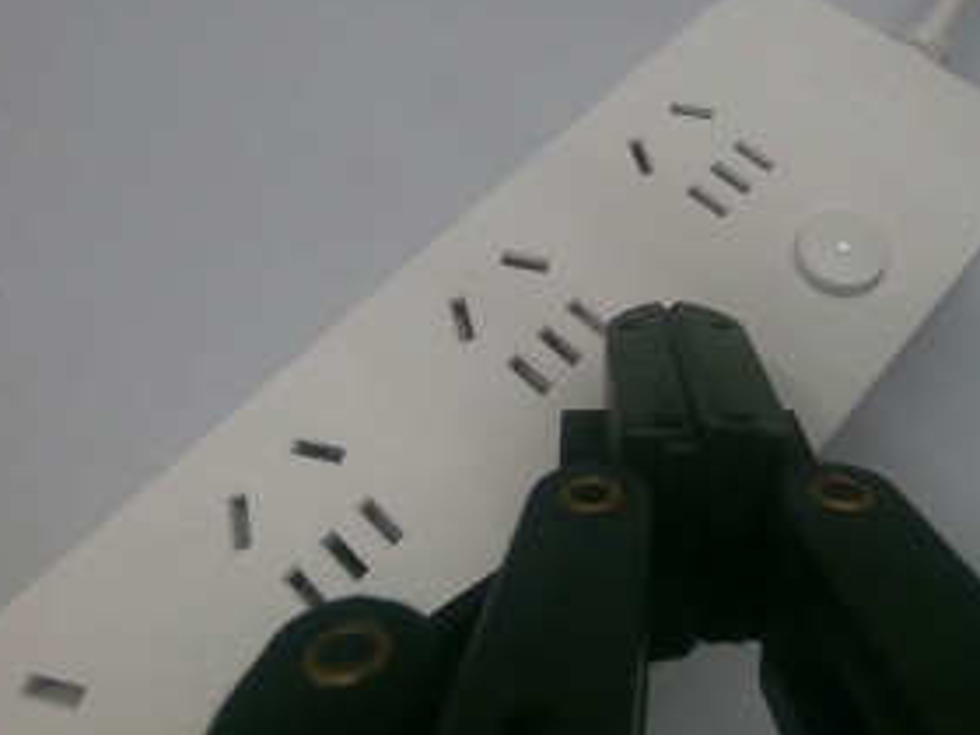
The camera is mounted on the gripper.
- Planning a pinch grasp on the round button: how wide is it?
- roughly 0.6 in
